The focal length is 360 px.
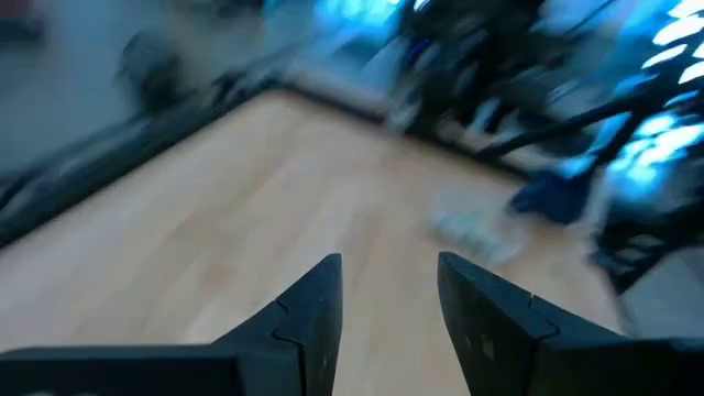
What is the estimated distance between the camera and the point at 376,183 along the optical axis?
0.61 metres

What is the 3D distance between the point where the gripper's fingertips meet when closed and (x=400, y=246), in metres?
0.40

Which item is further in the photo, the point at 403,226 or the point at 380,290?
the point at 403,226

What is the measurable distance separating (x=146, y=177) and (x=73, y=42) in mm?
2956

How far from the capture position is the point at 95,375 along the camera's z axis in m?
0.04

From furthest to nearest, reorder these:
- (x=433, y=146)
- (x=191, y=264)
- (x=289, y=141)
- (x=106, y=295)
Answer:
(x=433, y=146) → (x=289, y=141) → (x=191, y=264) → (x=106, y=295)

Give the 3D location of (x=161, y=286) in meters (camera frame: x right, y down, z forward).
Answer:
(-0.201, 0.088, 0.367)

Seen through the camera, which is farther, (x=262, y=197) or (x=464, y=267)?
(x=262, y=197)

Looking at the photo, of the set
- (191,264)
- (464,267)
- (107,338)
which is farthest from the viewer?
(191,264)

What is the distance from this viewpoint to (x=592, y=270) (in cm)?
56.7

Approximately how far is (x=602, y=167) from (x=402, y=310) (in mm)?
572

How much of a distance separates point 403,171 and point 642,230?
50.9cm

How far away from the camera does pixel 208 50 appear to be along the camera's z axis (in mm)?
2930

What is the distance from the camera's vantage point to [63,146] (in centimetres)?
173.5

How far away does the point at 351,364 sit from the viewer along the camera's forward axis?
0.35 meters

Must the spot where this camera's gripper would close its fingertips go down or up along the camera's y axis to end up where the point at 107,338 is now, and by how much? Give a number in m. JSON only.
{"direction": "down", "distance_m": 0.104}

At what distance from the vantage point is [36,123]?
5.950 feet

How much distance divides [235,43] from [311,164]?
3091mm

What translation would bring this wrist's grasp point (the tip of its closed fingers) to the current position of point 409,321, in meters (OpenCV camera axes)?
(0.053, 0.119, 0.299)

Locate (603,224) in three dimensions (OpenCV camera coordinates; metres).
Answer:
(0.483, 0.045, 0.685)

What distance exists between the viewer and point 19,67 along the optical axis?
2148 mm

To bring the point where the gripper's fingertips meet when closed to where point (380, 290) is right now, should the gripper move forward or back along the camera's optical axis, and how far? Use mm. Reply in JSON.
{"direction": "forward", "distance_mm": 324}

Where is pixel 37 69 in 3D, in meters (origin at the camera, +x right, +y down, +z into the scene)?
(-1.965, -0.817, 2.186)

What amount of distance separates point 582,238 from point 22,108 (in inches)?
101.04

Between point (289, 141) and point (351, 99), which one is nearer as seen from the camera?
point (289, 141)

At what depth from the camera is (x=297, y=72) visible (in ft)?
2.88

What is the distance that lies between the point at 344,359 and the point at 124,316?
215mm
